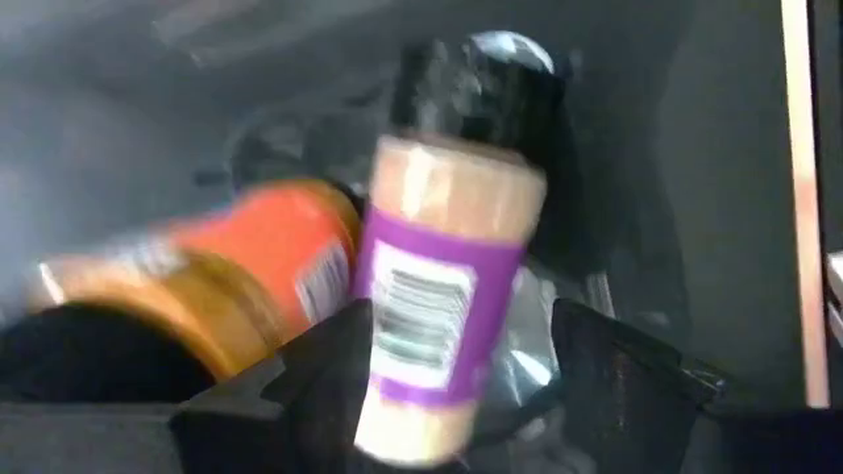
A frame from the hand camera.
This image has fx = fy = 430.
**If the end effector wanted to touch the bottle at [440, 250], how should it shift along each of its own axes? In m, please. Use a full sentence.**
Reaching the bottle at [440, 250] means the fingers travel 0.007 meters left, 0.020 meters up and 0.007 meters back.

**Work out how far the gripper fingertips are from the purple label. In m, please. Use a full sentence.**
Measured from the fingertips, the purple label is 0.018 meters away.

